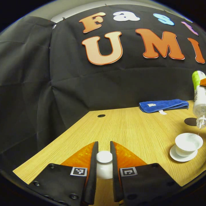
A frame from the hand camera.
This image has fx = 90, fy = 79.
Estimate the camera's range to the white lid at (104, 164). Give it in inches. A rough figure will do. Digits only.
4
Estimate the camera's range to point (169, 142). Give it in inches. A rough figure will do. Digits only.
9
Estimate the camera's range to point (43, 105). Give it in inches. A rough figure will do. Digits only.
23
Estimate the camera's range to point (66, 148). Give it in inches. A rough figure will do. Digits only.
12
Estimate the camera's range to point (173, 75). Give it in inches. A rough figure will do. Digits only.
21
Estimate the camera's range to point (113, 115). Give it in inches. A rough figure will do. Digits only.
24
